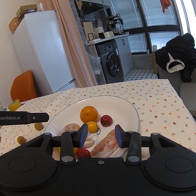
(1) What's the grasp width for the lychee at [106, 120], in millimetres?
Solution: 25 mm
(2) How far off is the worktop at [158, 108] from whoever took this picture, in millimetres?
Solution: 245 mm
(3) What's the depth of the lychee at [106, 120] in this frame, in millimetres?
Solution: 231 mm
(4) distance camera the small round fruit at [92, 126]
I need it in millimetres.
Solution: 228 mm
